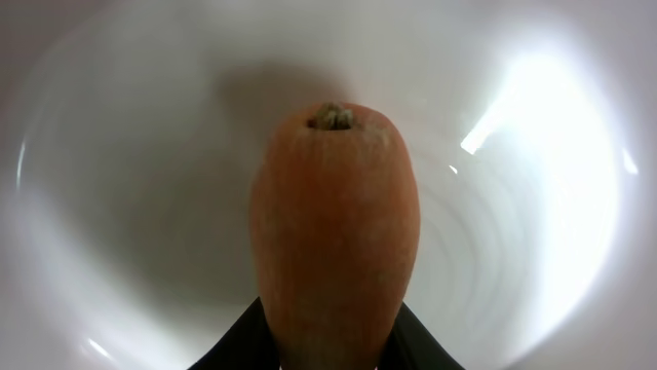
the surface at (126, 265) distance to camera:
97 mm
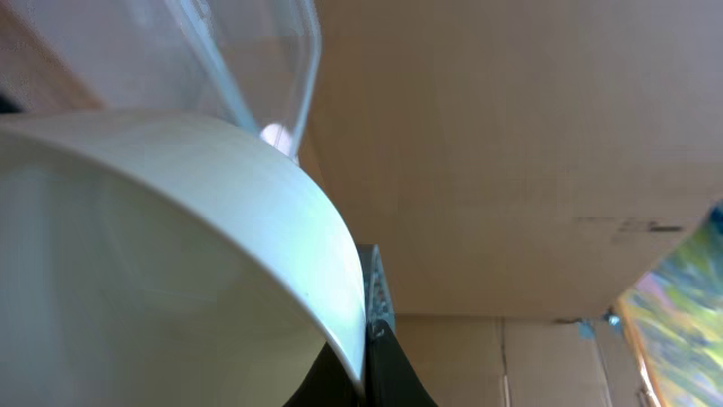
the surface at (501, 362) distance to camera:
1217 mm
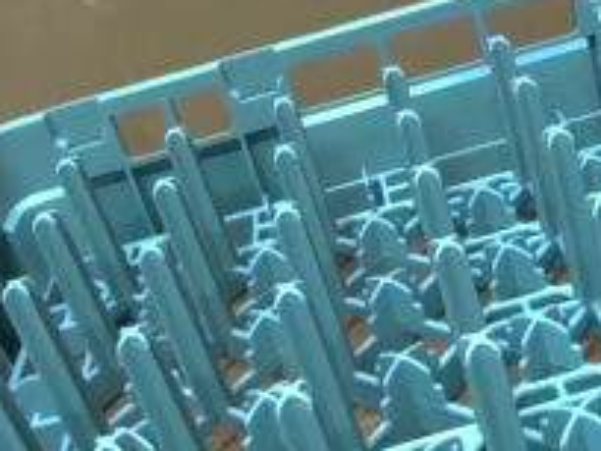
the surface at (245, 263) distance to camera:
496 mm
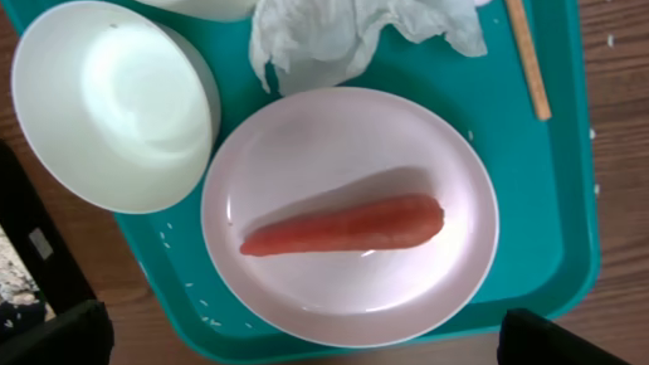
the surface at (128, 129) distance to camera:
268 mm
